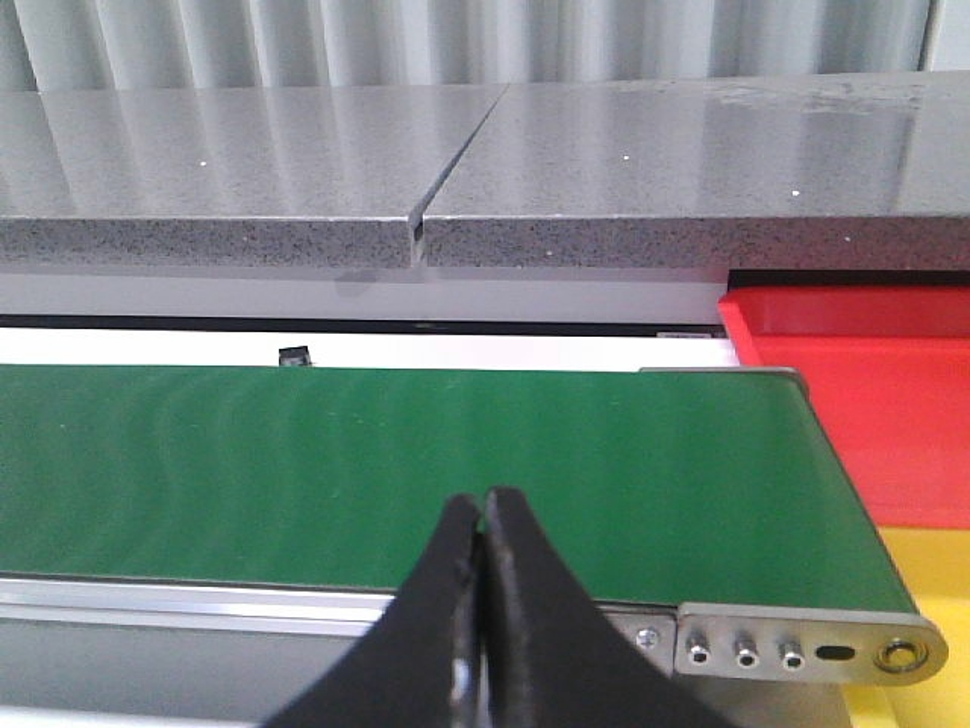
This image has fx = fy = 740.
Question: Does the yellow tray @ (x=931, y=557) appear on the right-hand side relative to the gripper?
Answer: yes

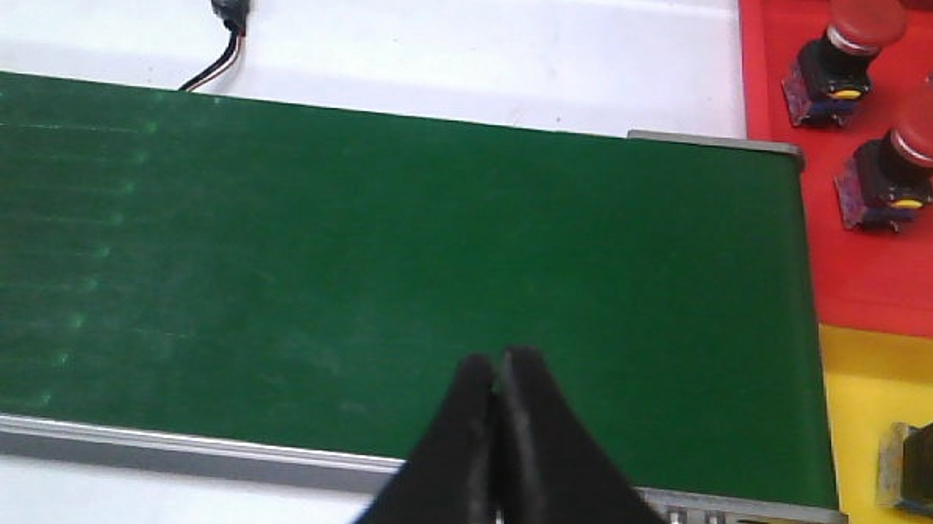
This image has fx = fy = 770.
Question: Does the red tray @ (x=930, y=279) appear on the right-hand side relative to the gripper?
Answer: yes

